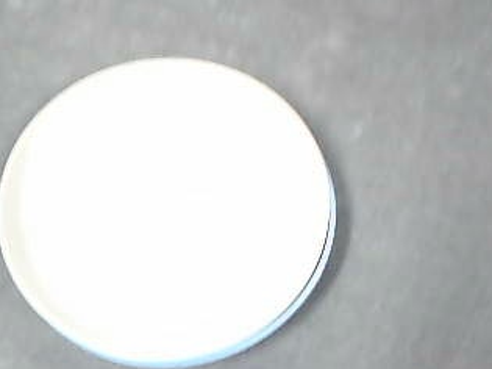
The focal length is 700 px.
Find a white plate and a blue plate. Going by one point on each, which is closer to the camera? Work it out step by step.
White plate: pixel (166, 207), depth ≈ 46.1 cm
Blue plate: pixel (322, 252), depth ≈ 41.2 cm
Depths: 41.2 < 46.1
Closer to the camera: blue plate
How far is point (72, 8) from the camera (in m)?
0.556
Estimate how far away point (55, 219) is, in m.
0.459
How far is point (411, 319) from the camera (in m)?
0.410
